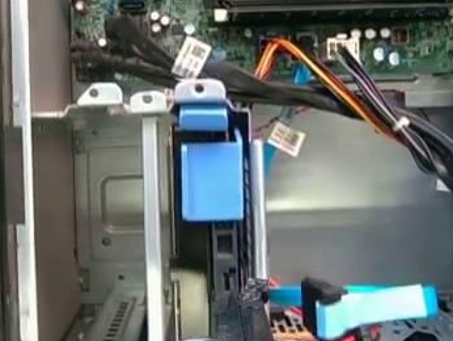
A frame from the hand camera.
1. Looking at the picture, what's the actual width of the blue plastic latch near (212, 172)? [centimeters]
Around 2.1 centimetres.
